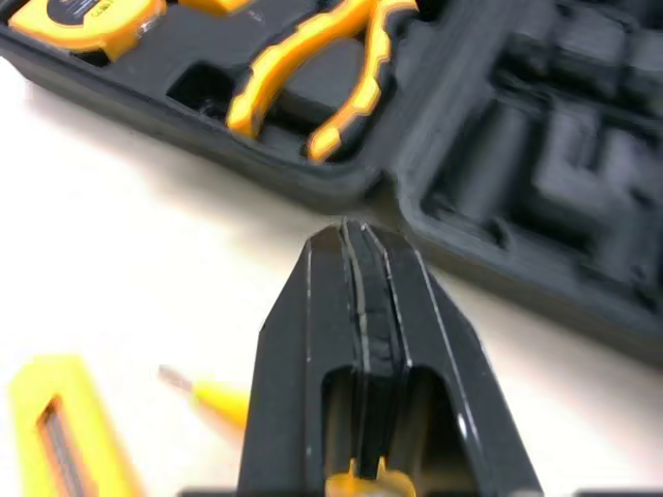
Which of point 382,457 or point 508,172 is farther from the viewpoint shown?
point 508,172

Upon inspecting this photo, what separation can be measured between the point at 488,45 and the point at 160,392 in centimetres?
19.2

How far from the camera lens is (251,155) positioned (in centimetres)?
14.4

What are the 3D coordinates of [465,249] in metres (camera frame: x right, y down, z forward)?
(0.043, 0.000, 0.131)

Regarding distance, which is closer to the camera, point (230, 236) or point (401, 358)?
point (401, 358)

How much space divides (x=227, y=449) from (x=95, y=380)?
60 mm

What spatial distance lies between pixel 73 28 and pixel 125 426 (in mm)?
158

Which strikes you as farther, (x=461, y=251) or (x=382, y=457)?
(x=461, y=251)

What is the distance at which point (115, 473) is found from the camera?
0.131 meters

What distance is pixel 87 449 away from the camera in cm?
13.9

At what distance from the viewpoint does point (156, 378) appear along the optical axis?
15.1cm

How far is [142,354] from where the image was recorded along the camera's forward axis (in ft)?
0.513

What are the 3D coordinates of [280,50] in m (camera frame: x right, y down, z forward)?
(-0.020, -0.077, 0.158)

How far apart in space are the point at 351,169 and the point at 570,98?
100mm

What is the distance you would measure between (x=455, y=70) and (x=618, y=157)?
0.071 meters

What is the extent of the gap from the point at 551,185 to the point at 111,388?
0.584 ft

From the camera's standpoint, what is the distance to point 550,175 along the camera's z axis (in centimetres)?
14.8

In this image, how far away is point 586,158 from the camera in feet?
0.497

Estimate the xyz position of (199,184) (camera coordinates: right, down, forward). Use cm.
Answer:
(-5.7, -2.7, 17.4)

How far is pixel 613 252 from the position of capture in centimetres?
13.5

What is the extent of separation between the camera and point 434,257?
0.464 ft
